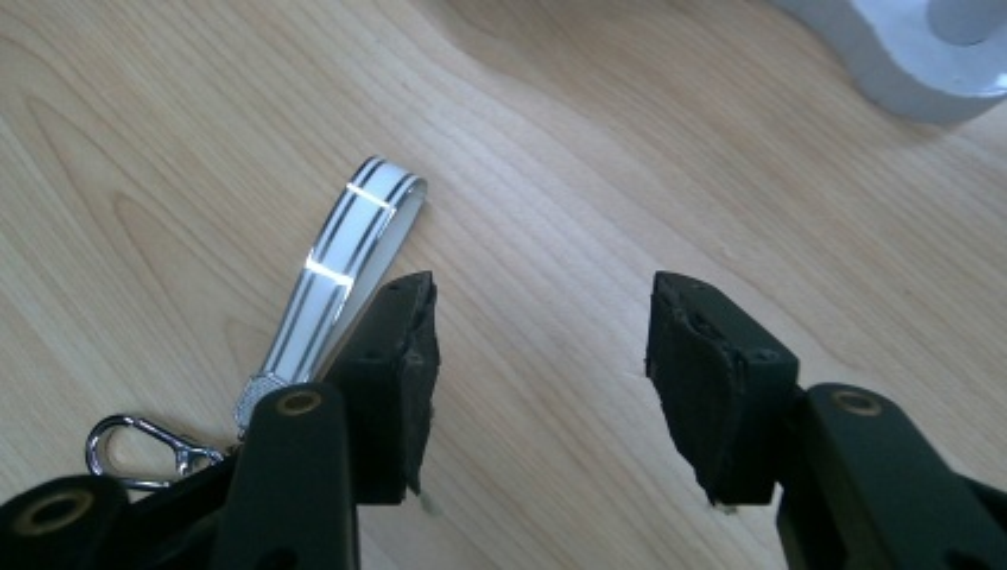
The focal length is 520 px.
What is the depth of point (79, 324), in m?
0.162
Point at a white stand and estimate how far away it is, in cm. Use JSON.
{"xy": [920, 48], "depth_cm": 15.7}
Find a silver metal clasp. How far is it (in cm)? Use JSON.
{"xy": [186, 447], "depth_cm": 15.4}
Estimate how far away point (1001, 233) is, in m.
0.159
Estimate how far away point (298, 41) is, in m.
0.176
